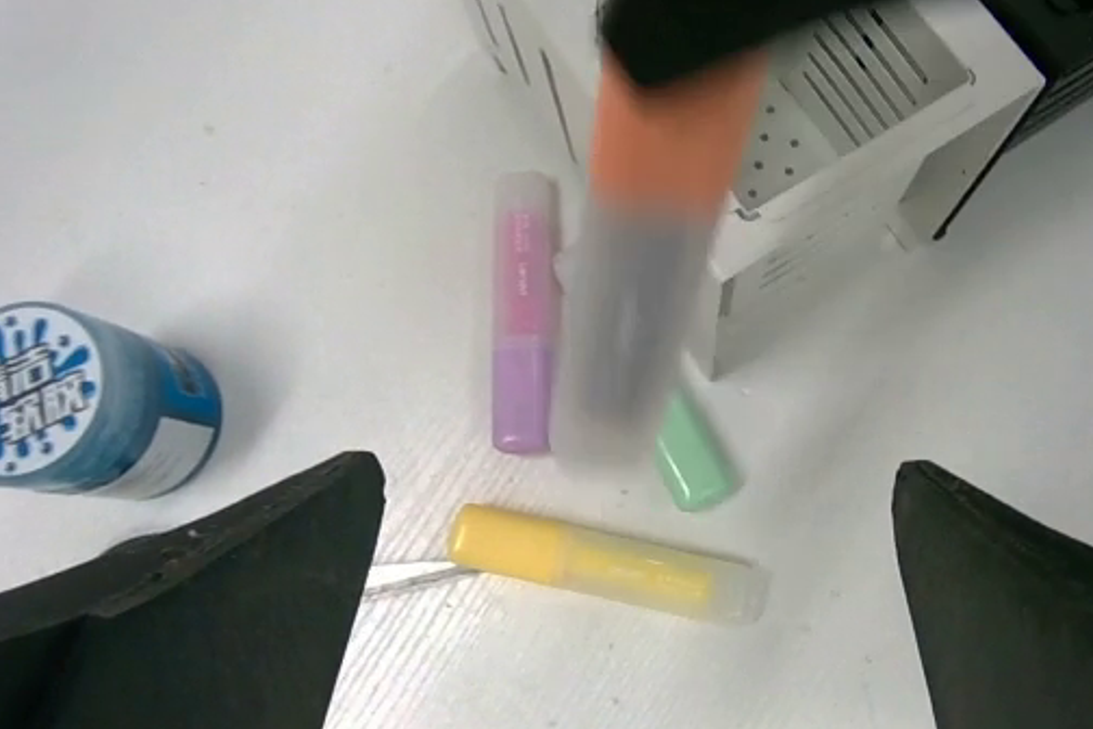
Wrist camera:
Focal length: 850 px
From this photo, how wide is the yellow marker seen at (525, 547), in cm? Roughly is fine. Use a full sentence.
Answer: Edge to edge, the yellow marker seen at (525, 547) spans 2 centimetres.
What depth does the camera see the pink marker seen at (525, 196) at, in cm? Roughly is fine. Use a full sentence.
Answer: Relative to the camera, the pink marker seen at (525, 196) sits at a depth of 35 centimetres.
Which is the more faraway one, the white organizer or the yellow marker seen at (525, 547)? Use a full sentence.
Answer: Comparing how far the white organizer and the yellow marker seen at (525, 547) are from the camera, the farther is the yellow marker.
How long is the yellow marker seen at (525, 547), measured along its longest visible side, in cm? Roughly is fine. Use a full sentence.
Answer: At full length, the yellow marker seen at (525, 547) measures close to 12 centimetres.
